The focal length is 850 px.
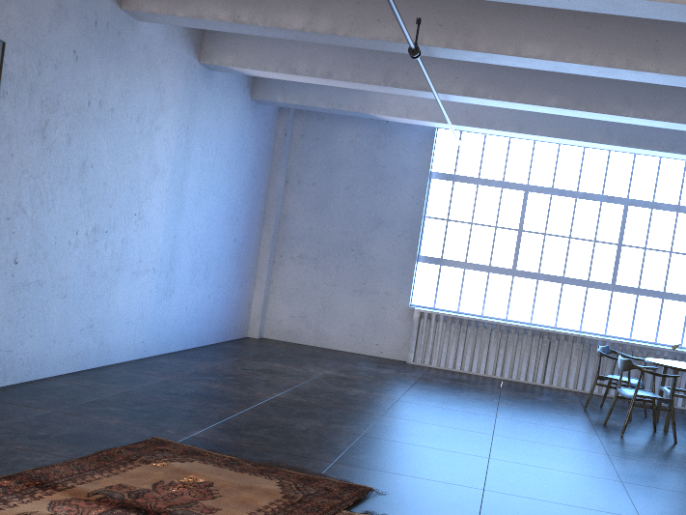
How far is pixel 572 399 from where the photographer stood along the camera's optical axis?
11.5m

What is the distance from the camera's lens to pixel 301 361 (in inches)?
453

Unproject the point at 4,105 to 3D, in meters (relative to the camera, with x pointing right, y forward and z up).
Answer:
(-2.58, 6.84, 1.15)

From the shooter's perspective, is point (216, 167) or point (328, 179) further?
point (328, 179)

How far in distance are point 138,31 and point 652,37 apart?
16.1 ft

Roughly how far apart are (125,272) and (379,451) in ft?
12.6

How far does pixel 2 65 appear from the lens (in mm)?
6719

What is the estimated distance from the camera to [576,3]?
5963 mm

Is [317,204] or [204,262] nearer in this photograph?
[204,262]

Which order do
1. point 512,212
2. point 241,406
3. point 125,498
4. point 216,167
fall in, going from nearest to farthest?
1. point 125,498
2. point 241,406
3. point 216,167
4. point 512,212

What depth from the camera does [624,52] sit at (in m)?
7.43

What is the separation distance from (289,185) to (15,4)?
23.5 ft

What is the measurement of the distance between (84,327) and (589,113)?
5806mm

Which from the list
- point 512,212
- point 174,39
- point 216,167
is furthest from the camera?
point 512,212

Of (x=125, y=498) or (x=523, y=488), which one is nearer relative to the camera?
(x=125, y=498)

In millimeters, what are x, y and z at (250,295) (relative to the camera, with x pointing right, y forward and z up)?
(-1437, 13449, -593)

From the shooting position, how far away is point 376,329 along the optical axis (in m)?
13.4

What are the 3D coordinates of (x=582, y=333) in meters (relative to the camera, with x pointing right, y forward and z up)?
(3.64, 12.74, -1.15)

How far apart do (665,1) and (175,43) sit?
565 cm

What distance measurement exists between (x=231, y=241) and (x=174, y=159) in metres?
2.42

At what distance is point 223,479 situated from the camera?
5233 millimetres

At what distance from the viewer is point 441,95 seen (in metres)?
9.84

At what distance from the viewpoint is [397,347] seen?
13.4 metres
